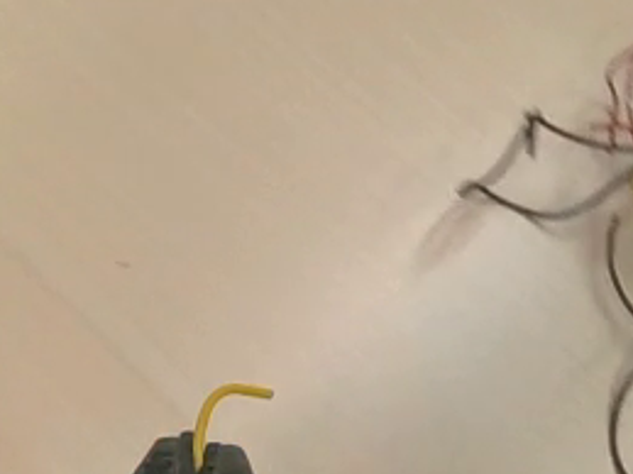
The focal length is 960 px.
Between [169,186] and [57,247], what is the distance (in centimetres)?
4.2

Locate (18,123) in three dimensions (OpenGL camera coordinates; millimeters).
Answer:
(-102, 38, -325)

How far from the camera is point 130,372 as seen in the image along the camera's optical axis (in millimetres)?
301

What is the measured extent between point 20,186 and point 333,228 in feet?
0.346

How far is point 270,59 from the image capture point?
0.338 metres

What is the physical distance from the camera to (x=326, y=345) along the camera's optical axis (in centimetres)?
30.8

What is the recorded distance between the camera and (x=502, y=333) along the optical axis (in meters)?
0.313

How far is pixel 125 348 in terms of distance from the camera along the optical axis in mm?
304

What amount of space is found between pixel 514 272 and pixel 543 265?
0.033 feet

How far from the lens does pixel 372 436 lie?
300mm

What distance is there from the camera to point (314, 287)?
0.314 metres

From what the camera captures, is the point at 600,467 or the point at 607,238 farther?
the point at 607,238

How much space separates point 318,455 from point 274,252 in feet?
0.223

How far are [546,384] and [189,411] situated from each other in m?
0.114

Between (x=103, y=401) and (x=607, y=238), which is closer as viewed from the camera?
(x=103, y=401)

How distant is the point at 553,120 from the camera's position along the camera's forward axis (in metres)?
0.337

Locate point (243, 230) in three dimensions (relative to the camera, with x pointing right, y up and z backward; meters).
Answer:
(-0.025, 0.001, -0.318)

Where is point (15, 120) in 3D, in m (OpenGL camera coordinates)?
(-0.103, 0.039, -0.325)

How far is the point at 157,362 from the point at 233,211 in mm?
56

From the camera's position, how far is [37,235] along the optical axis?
313 millimetres
